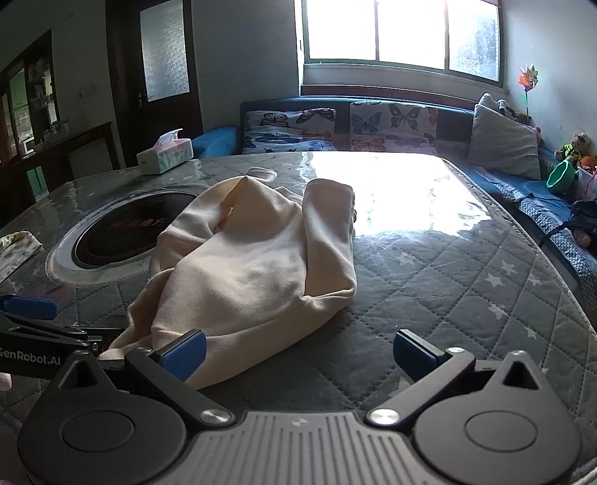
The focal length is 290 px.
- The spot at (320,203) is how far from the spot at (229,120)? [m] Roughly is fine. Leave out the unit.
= 2.0
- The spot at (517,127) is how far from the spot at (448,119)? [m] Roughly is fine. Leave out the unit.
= 0.6
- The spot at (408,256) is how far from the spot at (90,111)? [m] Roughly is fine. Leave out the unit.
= 3.0
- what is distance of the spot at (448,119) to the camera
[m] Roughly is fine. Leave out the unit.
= 1.7
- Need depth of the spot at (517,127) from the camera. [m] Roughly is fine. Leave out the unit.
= 1.6
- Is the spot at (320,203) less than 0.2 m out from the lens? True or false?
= False
